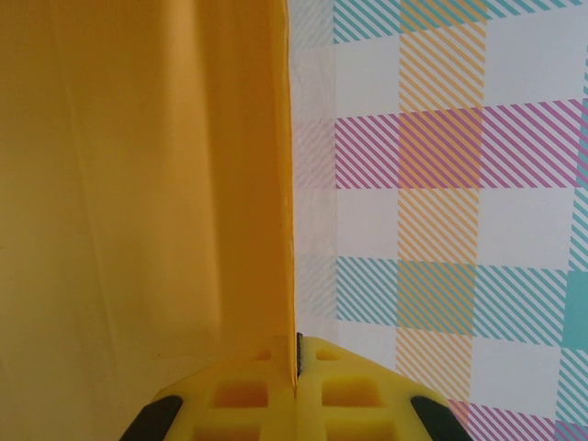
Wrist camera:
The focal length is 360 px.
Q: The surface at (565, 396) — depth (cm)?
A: 40.1 cm
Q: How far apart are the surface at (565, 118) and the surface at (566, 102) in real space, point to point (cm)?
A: 1.6 cm
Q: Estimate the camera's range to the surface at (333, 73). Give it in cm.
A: 43.1 cm
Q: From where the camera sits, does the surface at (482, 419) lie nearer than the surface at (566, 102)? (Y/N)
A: N
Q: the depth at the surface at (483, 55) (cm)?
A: 38.0 cm
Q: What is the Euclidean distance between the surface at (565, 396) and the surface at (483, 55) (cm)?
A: 38.7 cm
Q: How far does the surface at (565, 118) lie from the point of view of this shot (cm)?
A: 36.2 cm
